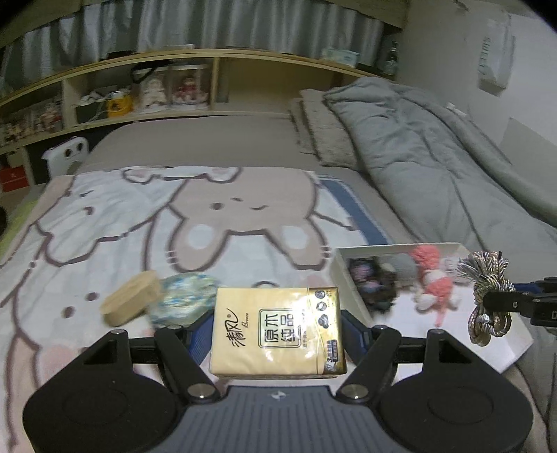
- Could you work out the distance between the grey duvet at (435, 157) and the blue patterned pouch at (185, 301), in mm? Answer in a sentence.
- The Euclidean distance from the grey duvet at (435, 157) to the blue patterned pouch at (185, 301) measures 743 millimeters.
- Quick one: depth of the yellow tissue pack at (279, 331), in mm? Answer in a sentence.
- Relative to the camera, the yellow tissue pack at (279, 331) sits at a depth of 124 millimeters.
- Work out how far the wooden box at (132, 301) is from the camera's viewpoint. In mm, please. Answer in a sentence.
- The wooden box at (132, 301) has a depth from the camera of 277 millimeters.
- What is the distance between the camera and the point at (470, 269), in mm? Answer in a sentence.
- The depth at the point at (470, 269) is 199 millimeters.
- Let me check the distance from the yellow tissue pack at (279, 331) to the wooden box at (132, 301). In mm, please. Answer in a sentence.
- The actual distance between the yellow tissue pack at (279, 331) and the wooden box at (132, 301) is close to 235 millimeters.
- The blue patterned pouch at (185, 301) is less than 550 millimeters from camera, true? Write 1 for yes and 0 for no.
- 1
